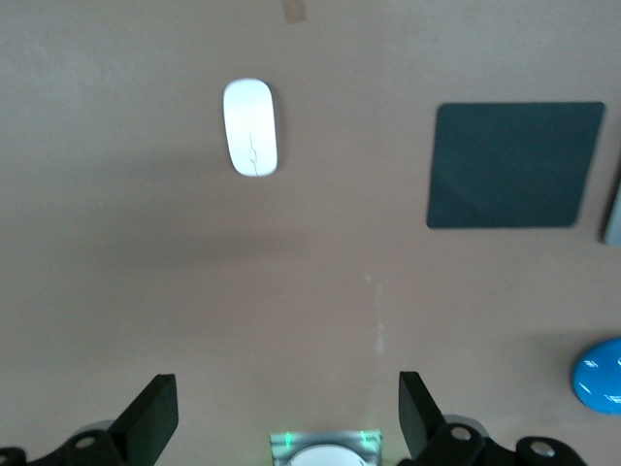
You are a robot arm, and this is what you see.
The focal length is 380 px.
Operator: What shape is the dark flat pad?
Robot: Four-sided with rounded corners
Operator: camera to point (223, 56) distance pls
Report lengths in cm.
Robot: Approximately 43.2cm.
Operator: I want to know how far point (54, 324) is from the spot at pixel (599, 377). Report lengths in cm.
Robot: Approximately 84.7cm.
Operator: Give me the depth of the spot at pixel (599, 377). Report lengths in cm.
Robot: Approximately 58.6cm.
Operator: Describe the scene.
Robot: A wrist or gripper camera looks at a beige-grey surface holding a white computer mouse, a dark greenish pad and a shiny blue rounded object. Black gripper fingers reach in from the bottom edge, with a pale device showing green lights between them. Part of a light bluish object is cut off at the right edge.
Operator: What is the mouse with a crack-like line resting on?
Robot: It is resting on a plain beige-grey surface.
